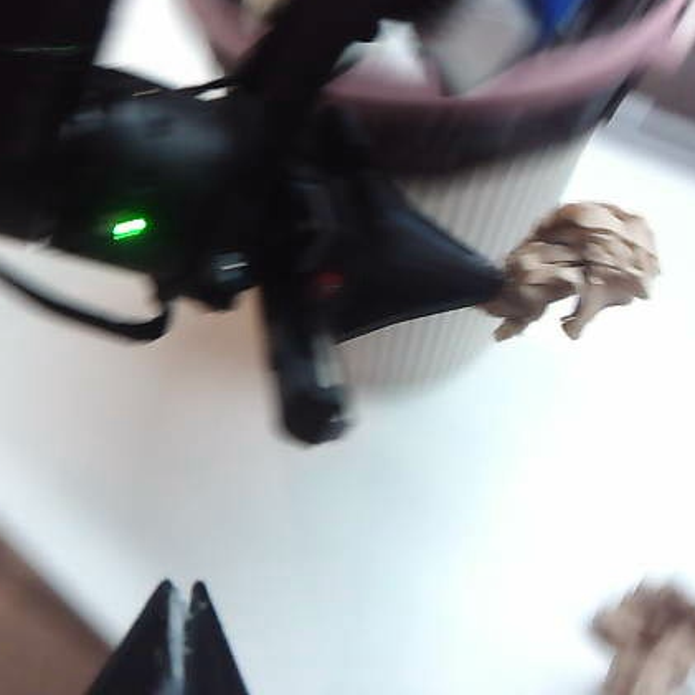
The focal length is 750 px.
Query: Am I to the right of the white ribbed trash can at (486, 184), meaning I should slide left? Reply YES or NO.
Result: NO.
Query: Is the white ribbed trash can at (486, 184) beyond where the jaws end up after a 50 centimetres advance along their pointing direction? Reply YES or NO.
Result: NO.
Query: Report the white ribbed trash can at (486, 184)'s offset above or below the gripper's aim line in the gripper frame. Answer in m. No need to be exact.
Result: Down 0.06 metres.
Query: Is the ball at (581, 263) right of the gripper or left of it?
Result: Right.
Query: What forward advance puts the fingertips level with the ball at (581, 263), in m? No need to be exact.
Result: 0.18 metres.
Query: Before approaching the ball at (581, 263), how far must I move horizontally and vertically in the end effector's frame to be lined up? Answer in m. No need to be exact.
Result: Right 0.12 metres, then down 0.05 metres.
